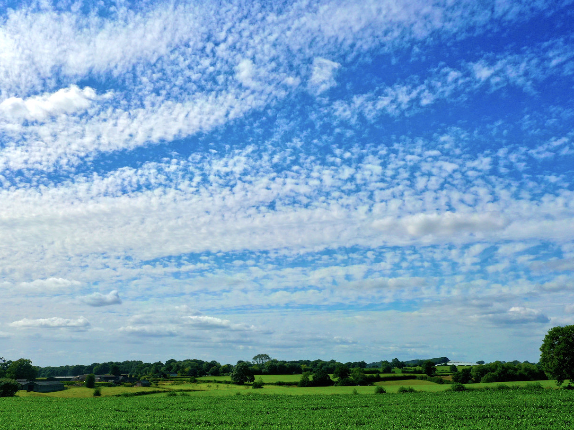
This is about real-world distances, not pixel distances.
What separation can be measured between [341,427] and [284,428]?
5.34 m

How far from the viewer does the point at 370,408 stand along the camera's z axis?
51.1 m

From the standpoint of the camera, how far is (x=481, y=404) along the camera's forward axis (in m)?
51.5

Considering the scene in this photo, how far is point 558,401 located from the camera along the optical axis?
5151cm

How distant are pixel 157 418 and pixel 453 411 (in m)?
33.2

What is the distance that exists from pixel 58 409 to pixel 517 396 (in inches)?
2525

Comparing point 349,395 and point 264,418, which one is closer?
point 264,418

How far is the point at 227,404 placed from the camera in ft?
197

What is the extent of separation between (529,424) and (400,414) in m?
12.5

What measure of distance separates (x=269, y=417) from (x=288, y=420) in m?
3.39

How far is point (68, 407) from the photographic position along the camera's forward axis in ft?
193

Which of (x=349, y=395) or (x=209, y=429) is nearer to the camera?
(x=209, y=429)

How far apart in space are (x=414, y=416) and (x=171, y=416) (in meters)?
27.5

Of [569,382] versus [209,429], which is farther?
[569,382]

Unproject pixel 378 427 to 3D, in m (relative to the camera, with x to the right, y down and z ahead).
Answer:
(8.39, 19.67, 38.41)

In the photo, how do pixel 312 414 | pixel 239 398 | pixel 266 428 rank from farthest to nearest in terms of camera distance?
pixel 239 398
pixel 312 414
pixel 266 428

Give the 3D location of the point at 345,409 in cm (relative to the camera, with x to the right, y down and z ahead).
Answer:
(719, 2403, 5131)

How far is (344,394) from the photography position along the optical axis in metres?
72.7

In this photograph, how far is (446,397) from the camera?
63839mm

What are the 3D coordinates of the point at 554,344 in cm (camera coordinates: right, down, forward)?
(4681, 2274, 7315)

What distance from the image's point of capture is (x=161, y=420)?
45.1 metres

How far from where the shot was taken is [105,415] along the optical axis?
161 feet

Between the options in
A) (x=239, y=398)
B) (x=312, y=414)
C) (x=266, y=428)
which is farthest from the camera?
(x=239, y=398)
